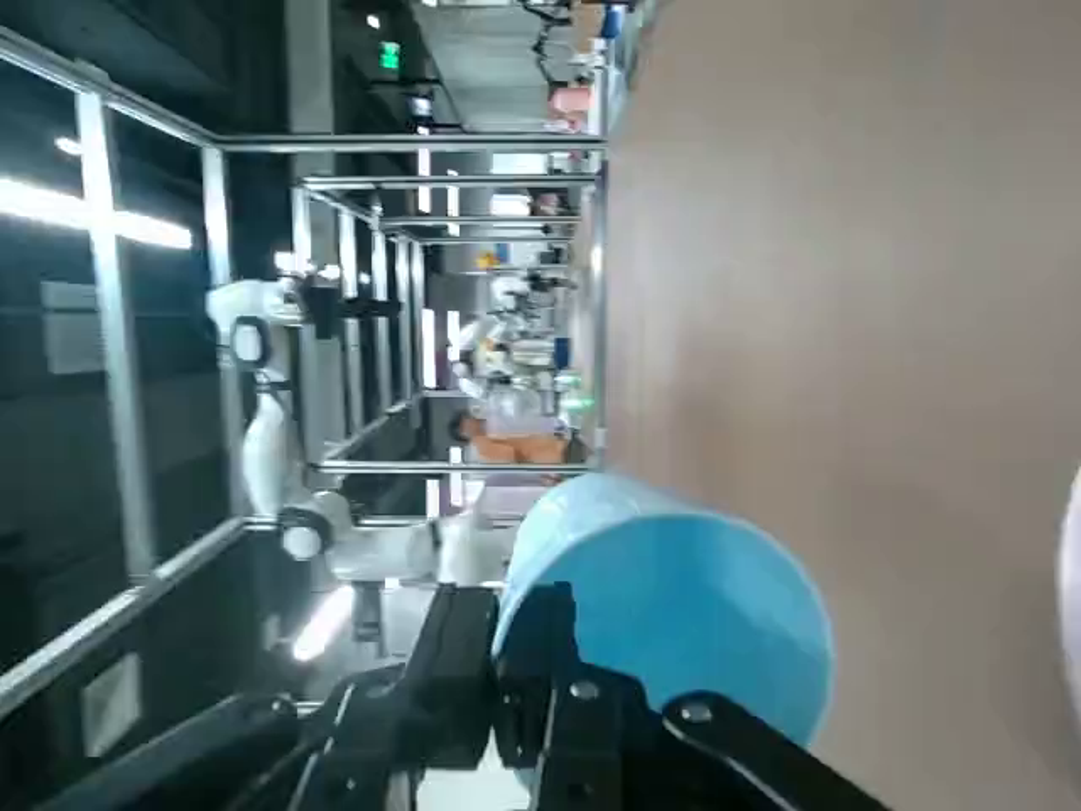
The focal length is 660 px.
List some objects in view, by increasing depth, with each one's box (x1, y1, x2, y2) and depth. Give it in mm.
white round object: [233, 324, 263, 363]; 1229 mm
white round object: [282, 527, 323, 561]; 1233 mm
metal frame: [0, 27, 606, 720]; 1435 mm
green exit sign: [380, 41, 400, 71]; 6640 mm

